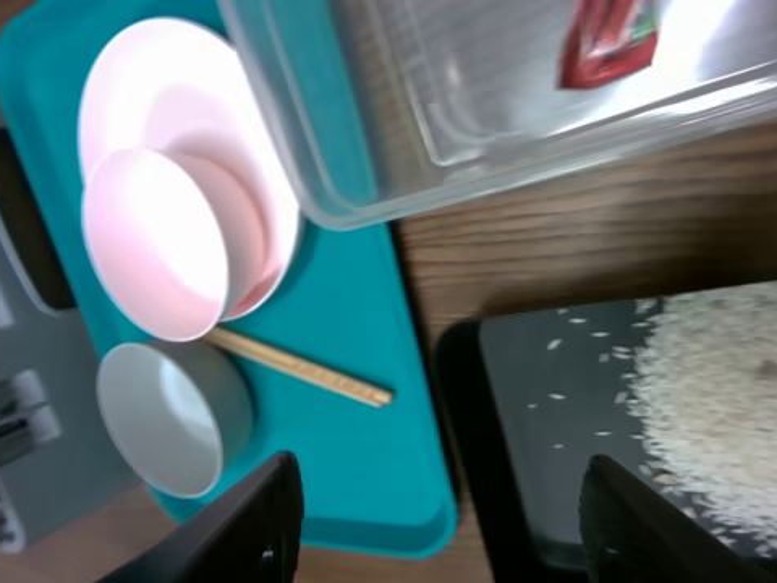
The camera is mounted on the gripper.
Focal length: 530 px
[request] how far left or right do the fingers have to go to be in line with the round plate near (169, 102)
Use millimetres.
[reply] Left: 174 mm.
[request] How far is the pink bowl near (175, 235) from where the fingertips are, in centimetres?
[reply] Around 33.3 cm.
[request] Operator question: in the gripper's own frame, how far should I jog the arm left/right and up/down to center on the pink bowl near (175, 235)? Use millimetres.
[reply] Left: 185 mm and down: 46 mm.
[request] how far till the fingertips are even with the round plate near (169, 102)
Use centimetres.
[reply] Around 27.9 cm.
